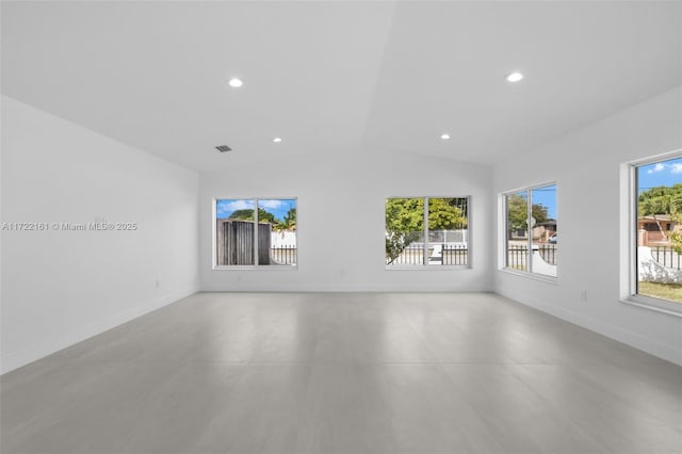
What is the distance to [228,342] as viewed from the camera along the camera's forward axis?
3.66 m

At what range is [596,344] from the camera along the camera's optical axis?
3521 millimetres

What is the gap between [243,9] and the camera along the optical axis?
240cm

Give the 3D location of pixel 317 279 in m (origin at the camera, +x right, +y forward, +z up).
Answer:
(-0.51, 6.71, -1.11)

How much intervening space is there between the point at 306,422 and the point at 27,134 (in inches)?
150

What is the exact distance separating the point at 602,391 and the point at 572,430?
740mm

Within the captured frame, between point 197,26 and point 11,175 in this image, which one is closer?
point 197,26

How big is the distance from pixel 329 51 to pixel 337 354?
9.91 ft

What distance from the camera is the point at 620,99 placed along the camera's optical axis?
11.0 feet

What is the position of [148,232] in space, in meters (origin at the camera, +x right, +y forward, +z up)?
(-3.09, 5.11, -0.09)

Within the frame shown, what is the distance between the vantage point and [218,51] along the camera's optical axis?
2844 mm

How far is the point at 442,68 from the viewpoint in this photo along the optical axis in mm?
3291

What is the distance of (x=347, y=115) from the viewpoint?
15.9ft

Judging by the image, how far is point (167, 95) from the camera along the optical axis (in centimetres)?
348

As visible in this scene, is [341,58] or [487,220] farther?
[487,220]

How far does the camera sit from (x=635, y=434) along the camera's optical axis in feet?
6.50

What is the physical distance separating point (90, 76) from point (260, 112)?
185 cm

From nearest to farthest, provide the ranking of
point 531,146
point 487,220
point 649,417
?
point 649,417
point 531,146
point 487,220

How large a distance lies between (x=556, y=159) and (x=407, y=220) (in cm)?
289

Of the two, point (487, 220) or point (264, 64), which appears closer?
point (264, 64)

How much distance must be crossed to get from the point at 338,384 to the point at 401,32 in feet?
10.1

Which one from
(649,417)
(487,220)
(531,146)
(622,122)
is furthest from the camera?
(487,220)

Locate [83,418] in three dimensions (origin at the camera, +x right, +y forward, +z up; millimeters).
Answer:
(-1767, 2186, -1314)
